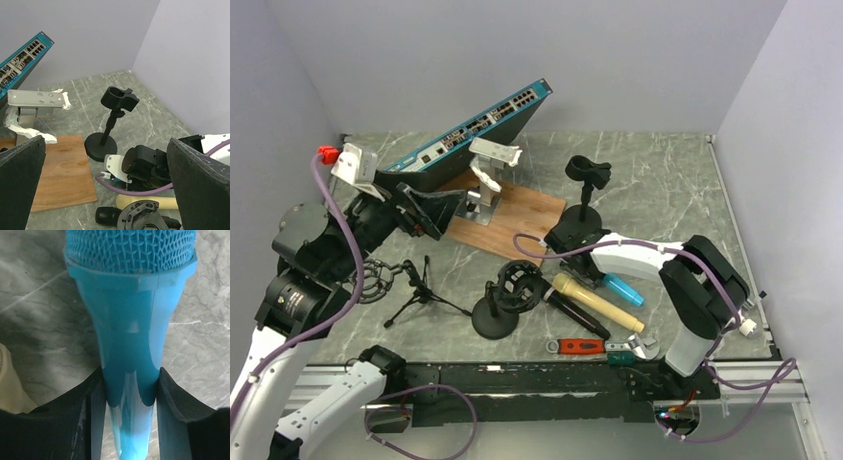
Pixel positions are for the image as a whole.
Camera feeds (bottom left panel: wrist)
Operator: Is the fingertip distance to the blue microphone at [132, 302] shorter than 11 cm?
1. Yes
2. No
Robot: 1.
